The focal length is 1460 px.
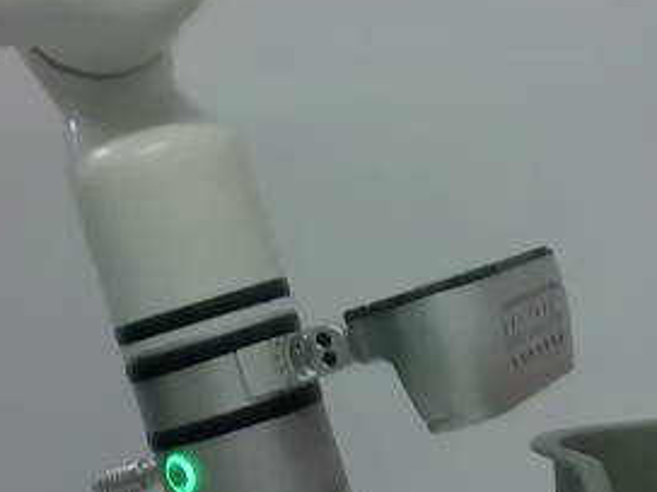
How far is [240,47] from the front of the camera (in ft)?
2.839

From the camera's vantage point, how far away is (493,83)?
0.899 metres

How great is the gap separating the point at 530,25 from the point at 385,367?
0.228 m

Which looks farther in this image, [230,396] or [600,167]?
[600,167]

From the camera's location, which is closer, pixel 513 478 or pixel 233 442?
pixel 233 442

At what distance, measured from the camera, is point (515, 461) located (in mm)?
915

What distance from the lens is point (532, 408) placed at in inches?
36.03

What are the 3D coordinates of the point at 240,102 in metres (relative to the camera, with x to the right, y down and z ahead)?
(-0.052, -0.085, 0.867)

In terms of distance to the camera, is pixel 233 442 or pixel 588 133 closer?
pixel 233 442

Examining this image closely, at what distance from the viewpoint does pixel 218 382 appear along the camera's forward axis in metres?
0.490

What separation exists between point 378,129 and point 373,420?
0.179m

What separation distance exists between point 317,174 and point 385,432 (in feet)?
0.540

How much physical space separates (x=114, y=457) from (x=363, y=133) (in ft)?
0.799

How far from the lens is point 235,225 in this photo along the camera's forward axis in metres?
0.503

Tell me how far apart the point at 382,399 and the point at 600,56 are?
0.825ft

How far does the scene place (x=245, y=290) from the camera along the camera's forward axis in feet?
1.633

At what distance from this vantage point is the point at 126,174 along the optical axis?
49.6cm

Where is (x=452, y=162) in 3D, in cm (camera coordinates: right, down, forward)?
(7.6, -5.1, 89.6)

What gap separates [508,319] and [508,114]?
435 mm

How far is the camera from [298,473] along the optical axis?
1.622 ft

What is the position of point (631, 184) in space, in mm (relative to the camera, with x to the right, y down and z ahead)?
(191, -39, 921)
